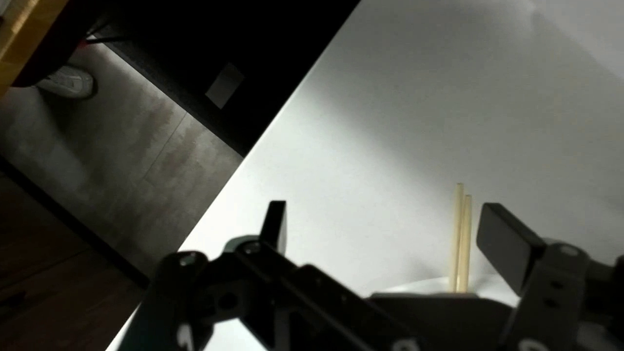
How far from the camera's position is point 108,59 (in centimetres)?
121.6

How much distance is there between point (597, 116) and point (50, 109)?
1.552 meters

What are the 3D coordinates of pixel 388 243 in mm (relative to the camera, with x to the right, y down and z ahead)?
(56, 50, 272)

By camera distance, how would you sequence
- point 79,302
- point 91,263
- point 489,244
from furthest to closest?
point 91,263, point 79,302, point 489,244

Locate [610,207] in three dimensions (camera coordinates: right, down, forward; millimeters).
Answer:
(201, 21, 243)

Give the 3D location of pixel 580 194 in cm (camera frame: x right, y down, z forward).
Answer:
(18.2, 1.2, 24.5)

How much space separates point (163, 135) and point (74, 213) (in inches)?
18.82

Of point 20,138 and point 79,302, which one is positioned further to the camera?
point 20,138

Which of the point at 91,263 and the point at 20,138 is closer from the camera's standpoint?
the point at 91,263

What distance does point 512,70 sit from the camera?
0.786ft

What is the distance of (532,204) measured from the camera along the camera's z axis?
0.251 m

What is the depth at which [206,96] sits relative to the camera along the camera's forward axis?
42.96 inches

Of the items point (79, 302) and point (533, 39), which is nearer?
point (533, 39)

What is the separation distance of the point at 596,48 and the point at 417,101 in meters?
0.114

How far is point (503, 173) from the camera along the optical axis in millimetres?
251

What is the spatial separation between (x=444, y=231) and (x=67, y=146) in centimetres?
143.9

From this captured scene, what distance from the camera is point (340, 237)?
0.277 meters

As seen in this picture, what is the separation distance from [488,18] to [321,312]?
0.236m

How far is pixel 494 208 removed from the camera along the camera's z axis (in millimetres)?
149

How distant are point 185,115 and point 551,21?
1138mm

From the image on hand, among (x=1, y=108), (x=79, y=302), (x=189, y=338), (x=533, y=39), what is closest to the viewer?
(x=189, y=338)

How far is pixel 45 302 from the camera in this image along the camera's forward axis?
983 millimetres

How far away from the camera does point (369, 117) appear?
260 mm
